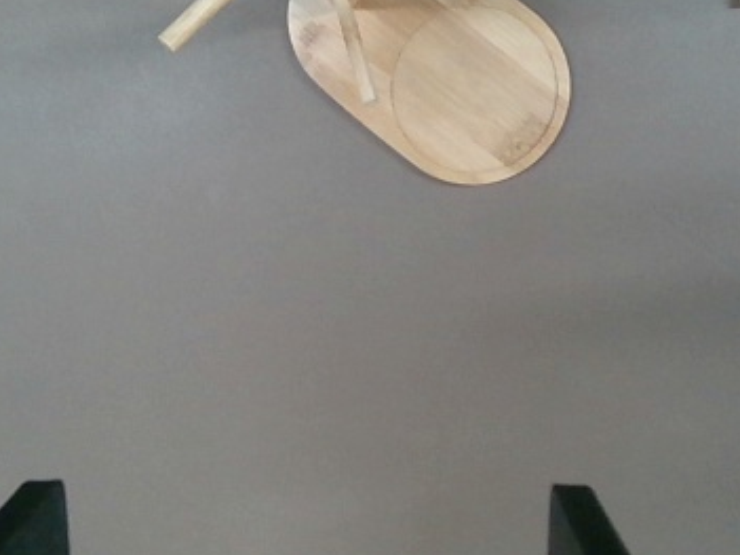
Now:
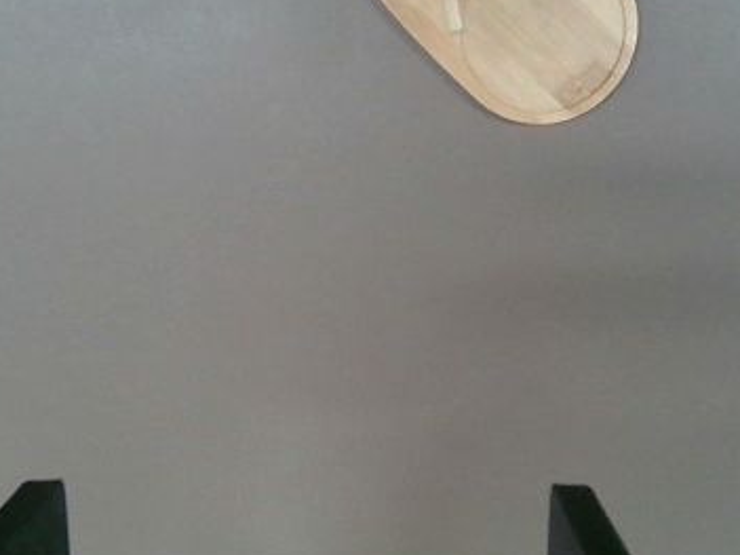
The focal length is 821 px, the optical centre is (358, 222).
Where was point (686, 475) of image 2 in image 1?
[678, 535]
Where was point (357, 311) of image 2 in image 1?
[316, 391]
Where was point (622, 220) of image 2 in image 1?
[579, 274]
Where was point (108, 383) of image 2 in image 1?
[68, 488]
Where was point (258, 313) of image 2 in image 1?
[215, 402]
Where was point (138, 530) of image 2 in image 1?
out of view
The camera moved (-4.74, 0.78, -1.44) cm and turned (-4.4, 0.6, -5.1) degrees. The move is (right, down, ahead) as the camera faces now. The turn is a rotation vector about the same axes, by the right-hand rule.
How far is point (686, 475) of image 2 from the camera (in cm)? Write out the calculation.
Same point in image 1: (678, 535)
Lens distortion: small
With the camera's turn undone = (678, 535) rotated by (4.4, -0.6, 5.1) degrees = (634, 489)
Parallax in x = 634 - 686 = -52 px
Pixels from centre = 634 - 358 = 276 px
Depth = (focal length * move right - pixels from centre * move ahead) / parallax = (821 * (-4.74) - 276 * (-1.44)) / (-52) = (-3891.54 - (-397.44)) / (-52) = -3494.1 / (-52) = 67.2 cm
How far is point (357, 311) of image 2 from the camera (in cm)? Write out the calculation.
Same point in image 1: (316, 391)
Lens distortion: small
With the camera's turn undone = (316, 391) rotated by (4.4, -0.6, 5.1) degrees = (296, 322)
Parallax in x = 296 - 357 = -61 px
Pixels from centre = 296 - 358 = -62 px
Depth = (focal length * move right - pixels from centre * move ahead) / parallax = (821 * (-4.74) - (-62) * (-1.44)) / (-61) = (-3891.54 - 89.28) / (-61) = -3980.82 / (-61) = 65.3 cm
